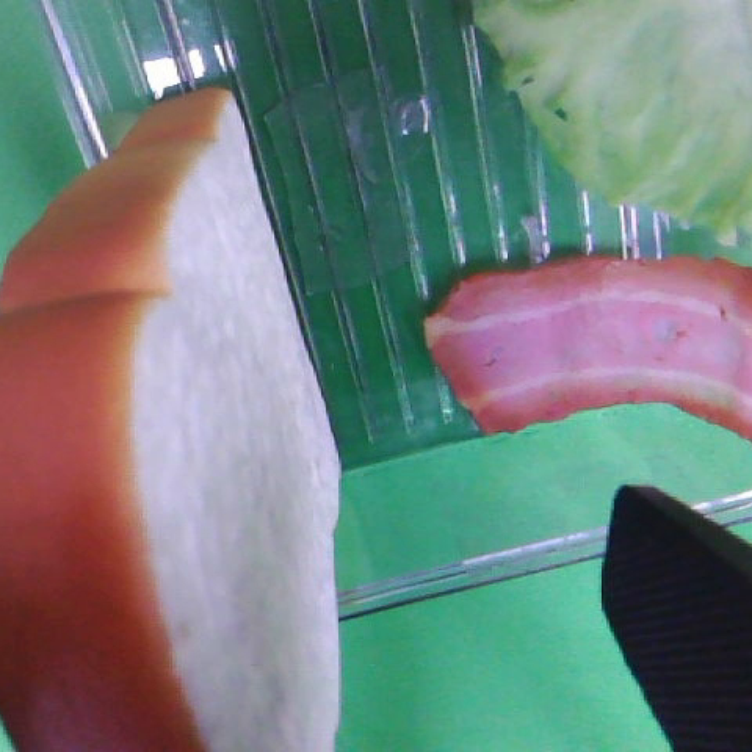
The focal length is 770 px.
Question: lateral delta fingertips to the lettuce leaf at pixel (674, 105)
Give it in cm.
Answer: 7.7 cm right.

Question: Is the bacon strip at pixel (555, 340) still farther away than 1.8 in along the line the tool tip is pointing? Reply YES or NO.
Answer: YES.

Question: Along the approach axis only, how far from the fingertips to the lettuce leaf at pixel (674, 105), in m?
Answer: 0.068 m.

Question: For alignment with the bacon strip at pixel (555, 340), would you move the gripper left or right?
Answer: Right.

